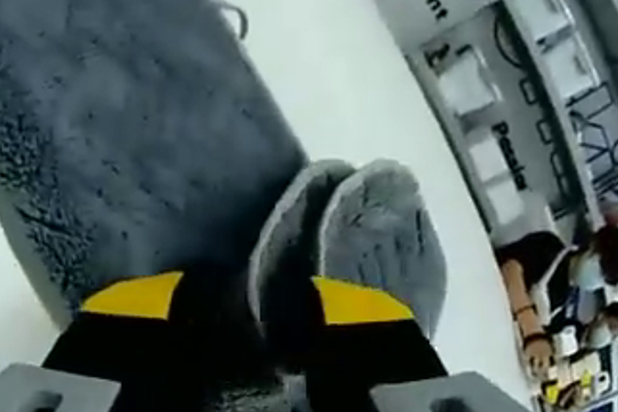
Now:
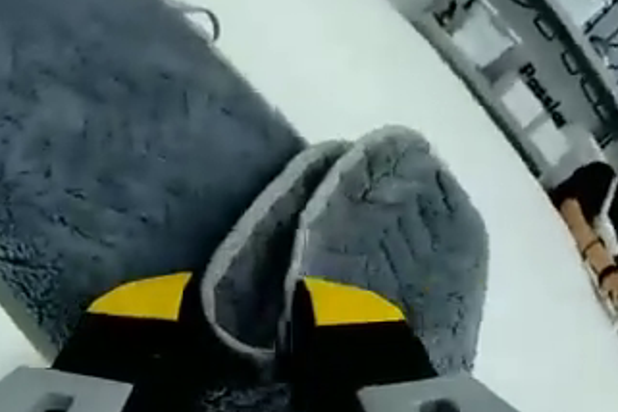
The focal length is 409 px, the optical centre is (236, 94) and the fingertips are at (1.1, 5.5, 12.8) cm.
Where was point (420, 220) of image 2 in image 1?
[394, 252]
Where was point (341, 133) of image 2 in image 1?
[341, 157]
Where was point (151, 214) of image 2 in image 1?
[173, 200]
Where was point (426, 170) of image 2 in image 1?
[410, 207]
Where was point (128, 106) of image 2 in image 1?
[163, 91]
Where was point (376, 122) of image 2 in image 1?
[372, 152]
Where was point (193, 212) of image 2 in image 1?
[209, 205]
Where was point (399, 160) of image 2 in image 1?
[392, 194]
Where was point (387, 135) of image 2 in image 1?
[385, 168]
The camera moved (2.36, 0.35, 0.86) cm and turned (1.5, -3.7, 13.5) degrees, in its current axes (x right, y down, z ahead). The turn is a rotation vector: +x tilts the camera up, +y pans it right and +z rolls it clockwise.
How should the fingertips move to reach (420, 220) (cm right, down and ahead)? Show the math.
Same point in image 1: (394, 252)
Lens distortion: noticeable, but triangulation still works here
With the camera's turn undone = (394, 252) rotated by (-1.5, 3.7, -13.5) degrees = (462, 223)
Parallax in x = 462 − 420 = 42 px
Pixels from centre = 462 − 236 = 226 px
Depth = (focal length × move right − pixels from centre × move ahead) ÷ parallax = (409 × 2.36 − 226 × 0.86) ÷ 42 = (965.24 − 194.36) ÷ 42 = 770.88 ÷ 42 = 18.4 cm
Right of the camera ≈ 9.3 cm
Down from the camera ≈ 6.3 cm
From the fingertips = (right, down, depth) − fingertips = (9.3, 6.3, 18.4) − (1.1, 5.5, 12.8) = (8.2, 0.8, 5.6) cm
Between the fingers? no
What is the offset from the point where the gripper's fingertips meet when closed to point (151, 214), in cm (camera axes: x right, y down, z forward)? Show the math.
Same point in image 1: (173, 200)
Lens distortion: small
With the camera's turn undone = (173, 200) rotated by (-1.5, 3.7, -13.5) degrees = (227, 220)
Parallax in x = 227 − 151 = 76 px
Pixels from centre = 227 − 236 = -9 px
Depth = (focal length × move right − pixels from centre × move ahead) ÷ parallax = (409 × 2.36 − (-9) × 0.86) ÷ 76 = (965.24 − (-7.74)) ÷ 76 = 972.98 ÷ 76 = 12.8 cm
Right of the camera ≈ -2.8 cm
Down from the camera ≈ 3.9 cm
From the fingertips = (right, down, depth) − fingertips = (-2.8, 3.9, 12.8) − (1.1, 5.5, 12.8) = (-3.9, -1.6, 0.0) cm
Between the fingers? maybe
